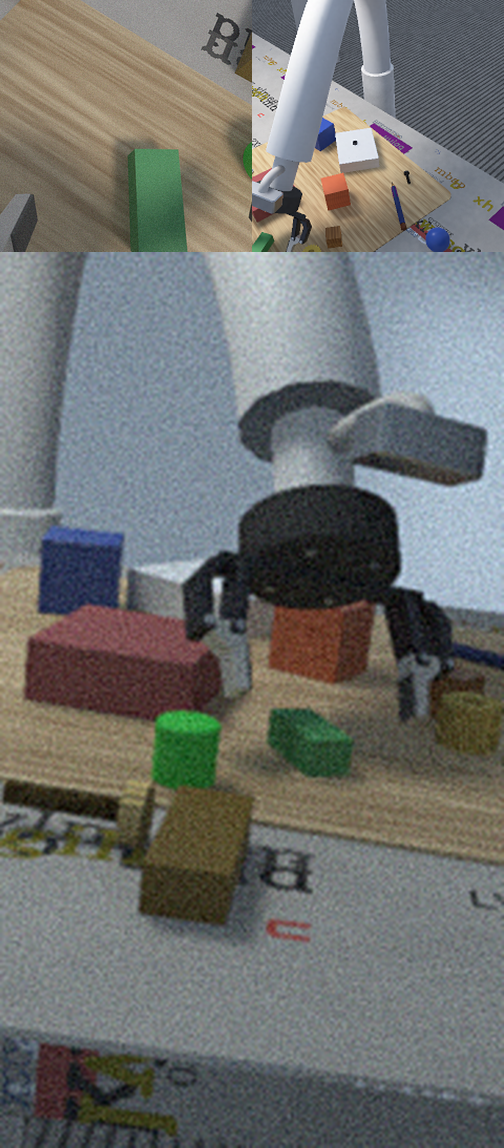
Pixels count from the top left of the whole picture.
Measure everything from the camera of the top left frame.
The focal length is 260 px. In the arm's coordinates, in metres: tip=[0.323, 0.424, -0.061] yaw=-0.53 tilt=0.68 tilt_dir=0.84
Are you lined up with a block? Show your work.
Block: pixel (155, 201)
Going straight down, the gripper lands at: (139, 205)
Offset right in the image ≈ 0.008 m
Offset up in the image ≈ 0.001 m
Image right, in the arm's axes = (cos(yaw), sin(yaw)) = (cos(-0.53), sin(-0.53)) = (0.863, -0.506)
Image up, in the arm's axes = (-sin(yaw), cos(yaw)) = (0.506, 0.863)
Move = offset right × image right + offset up × image up = 0.008 × (0.863, -0.506) + 0.001 × (0.506, 0.863) = (0.007, -0.003) m
Goal = tip + move = (0.323, 0.424) + (0.007, -0.003) = (0.330, 0.421) m
Length of the move = √(0.007² + (-0.003)²) = 0.008 m
Lined up (within 0.02 m)? 0.008 < 0.02, so yes
